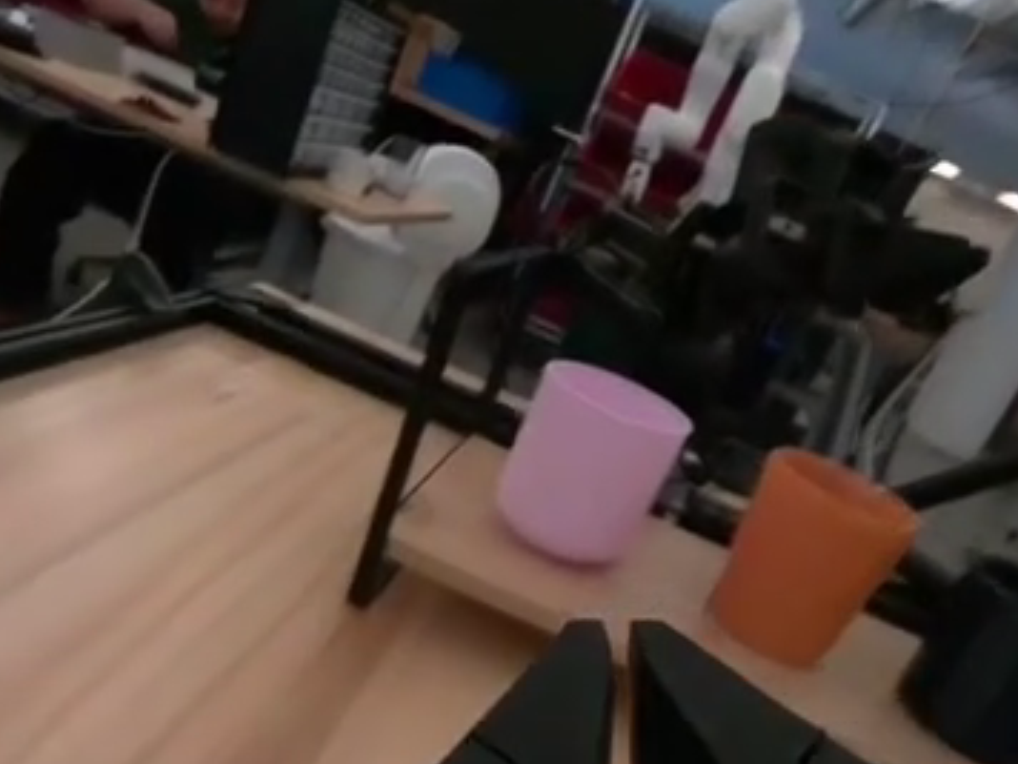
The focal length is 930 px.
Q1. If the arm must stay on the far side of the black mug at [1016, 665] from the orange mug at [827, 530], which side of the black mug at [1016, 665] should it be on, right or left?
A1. right

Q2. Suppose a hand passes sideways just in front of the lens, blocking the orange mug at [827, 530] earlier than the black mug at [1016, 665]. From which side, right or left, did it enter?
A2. left

